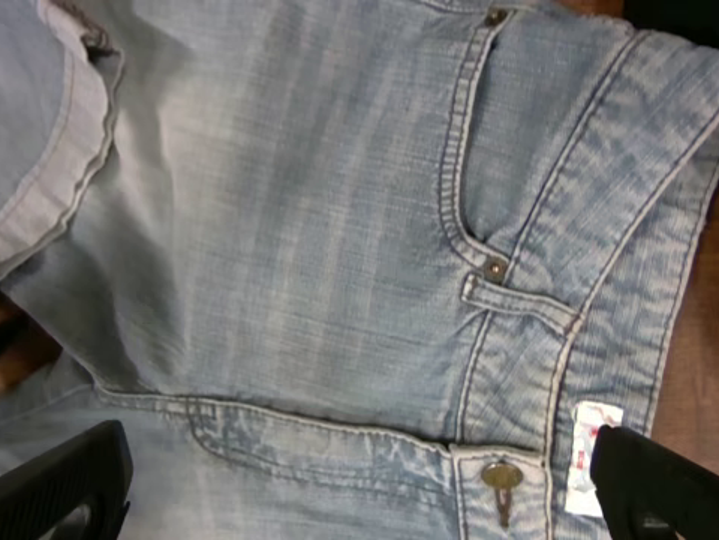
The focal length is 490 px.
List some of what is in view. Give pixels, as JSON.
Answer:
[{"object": "white label", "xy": [589, 449]}]

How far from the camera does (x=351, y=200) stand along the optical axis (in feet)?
0.80

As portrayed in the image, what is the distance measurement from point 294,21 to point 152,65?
89 mm

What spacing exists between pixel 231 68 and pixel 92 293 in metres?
0.15

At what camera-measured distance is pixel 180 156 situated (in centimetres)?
27.4

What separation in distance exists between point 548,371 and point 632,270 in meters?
0.06

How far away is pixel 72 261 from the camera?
0.953 feet

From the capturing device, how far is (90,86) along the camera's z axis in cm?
27.9

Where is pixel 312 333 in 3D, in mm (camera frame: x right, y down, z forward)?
(-24, 33, 251)

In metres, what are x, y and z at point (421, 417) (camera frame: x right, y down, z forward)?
(0.030, 0.072, 0.235)

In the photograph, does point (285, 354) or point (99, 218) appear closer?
point (285, 354)

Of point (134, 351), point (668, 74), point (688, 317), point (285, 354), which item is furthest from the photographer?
point (134, 351)

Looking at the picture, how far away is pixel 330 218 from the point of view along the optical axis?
0.814 ft

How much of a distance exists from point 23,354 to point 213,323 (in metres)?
0.14

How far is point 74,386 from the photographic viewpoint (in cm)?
29.3

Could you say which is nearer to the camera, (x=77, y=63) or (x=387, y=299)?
(x=387, y=299)

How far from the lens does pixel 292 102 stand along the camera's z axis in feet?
0.83

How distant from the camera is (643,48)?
7.35 inches
